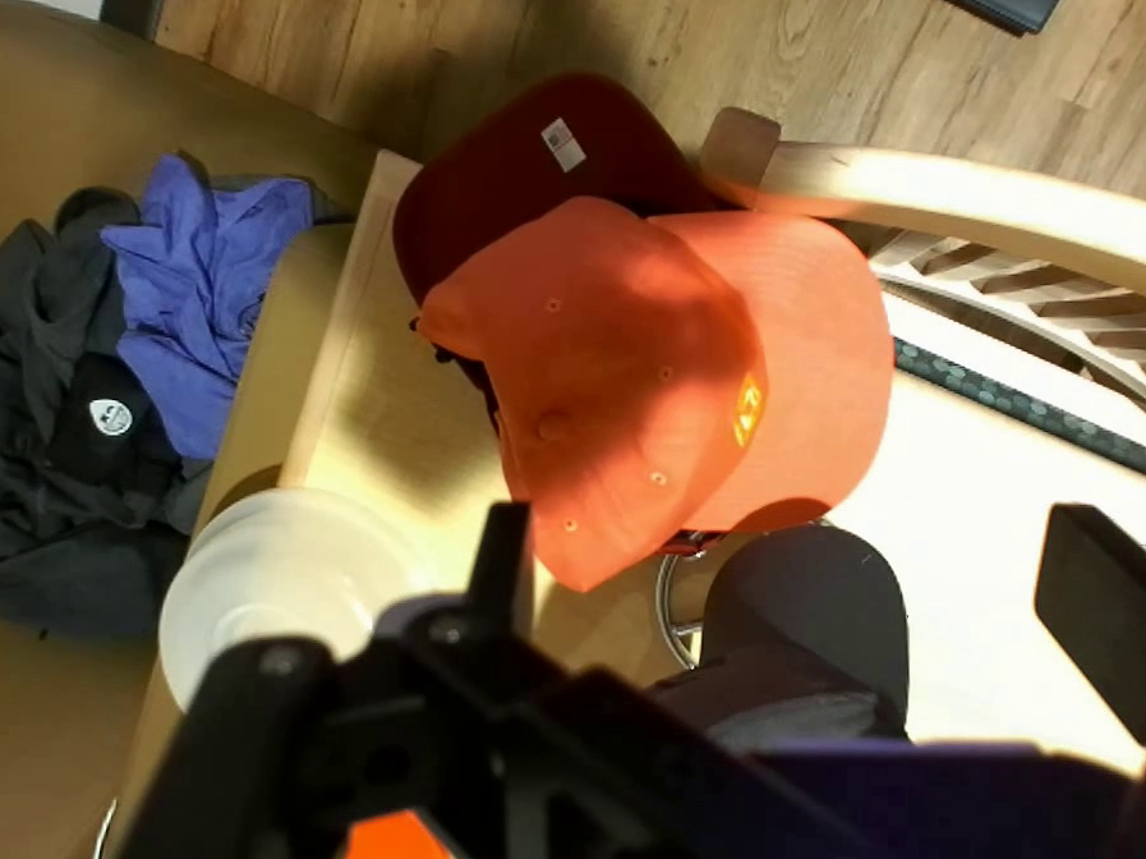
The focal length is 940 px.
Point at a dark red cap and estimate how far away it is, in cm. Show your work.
Location: (519, 179)
Edge pixels: (394, 216), (668, 136)
Span in the image = sqrt((668 - 394)**2 + (216 - 136)**2) = 285 px
Physical span ~ 16.6 cm
Depth = focal length * physical span / span in the image = 940 * 16.6 / 285 = 54.8 cm
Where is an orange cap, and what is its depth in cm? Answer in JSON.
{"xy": [621, 370], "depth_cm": 43.0}
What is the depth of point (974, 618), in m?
0.557
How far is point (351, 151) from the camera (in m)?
1.016
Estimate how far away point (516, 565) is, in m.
0.133
